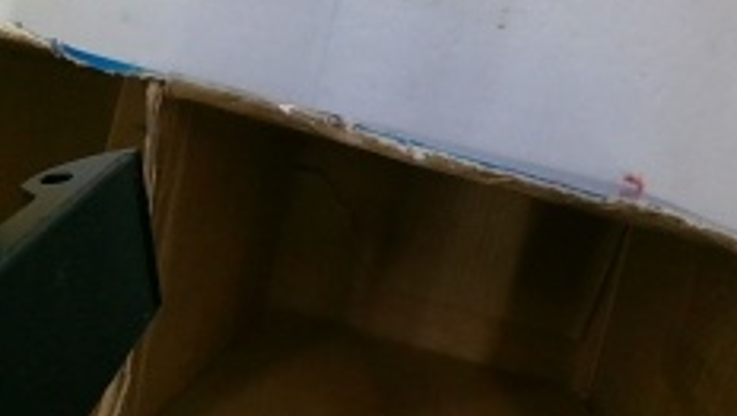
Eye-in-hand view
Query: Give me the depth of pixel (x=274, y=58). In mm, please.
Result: 321
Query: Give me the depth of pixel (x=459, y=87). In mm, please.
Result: 310
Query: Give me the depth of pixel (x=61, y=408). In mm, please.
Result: 79
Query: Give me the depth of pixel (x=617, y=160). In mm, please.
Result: 302
